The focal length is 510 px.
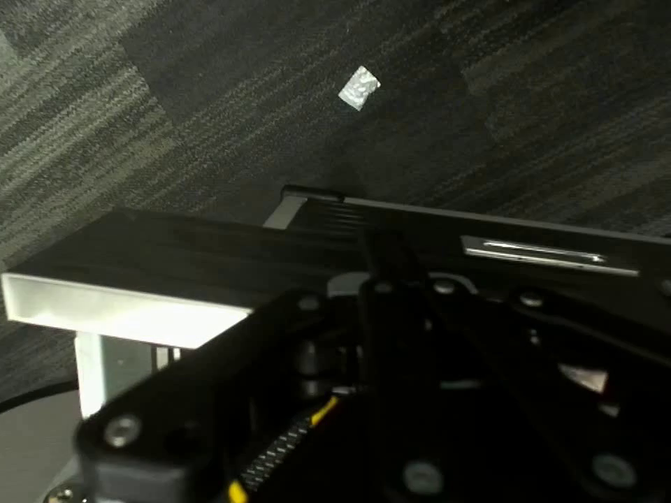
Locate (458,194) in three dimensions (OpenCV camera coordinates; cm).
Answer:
(22.0, -10.3, 92.9)

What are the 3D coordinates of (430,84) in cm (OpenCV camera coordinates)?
(15.9, -28.3, 86.6)

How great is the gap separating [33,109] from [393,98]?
71.8cm

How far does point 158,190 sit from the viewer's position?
40.25 inches

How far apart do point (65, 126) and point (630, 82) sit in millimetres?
1025

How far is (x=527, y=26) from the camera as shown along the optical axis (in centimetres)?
81.6

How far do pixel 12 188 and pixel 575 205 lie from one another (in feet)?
3.716

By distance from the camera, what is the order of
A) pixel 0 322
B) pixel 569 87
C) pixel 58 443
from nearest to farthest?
pixel 569 87
pixel 58 443
pixel 0 322

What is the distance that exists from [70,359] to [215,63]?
2.696 feet

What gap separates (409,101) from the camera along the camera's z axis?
88.1 centimetres

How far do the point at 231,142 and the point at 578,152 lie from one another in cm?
61.2

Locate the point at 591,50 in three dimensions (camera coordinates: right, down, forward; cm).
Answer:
(40.1, -31.6, 81.7)

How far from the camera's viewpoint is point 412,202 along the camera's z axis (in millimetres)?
948

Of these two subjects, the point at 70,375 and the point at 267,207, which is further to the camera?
the point at 70,375

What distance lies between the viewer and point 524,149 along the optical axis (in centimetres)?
88.4

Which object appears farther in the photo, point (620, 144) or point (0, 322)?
point (0, 322)

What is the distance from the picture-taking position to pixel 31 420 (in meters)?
1.014

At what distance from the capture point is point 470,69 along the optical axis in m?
0.850

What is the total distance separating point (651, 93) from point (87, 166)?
40.66 inches

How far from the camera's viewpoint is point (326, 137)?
924 millimetres

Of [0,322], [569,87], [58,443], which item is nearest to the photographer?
[569,87]

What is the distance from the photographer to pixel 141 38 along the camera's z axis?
0.909 metres

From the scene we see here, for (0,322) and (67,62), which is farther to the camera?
(0,322)
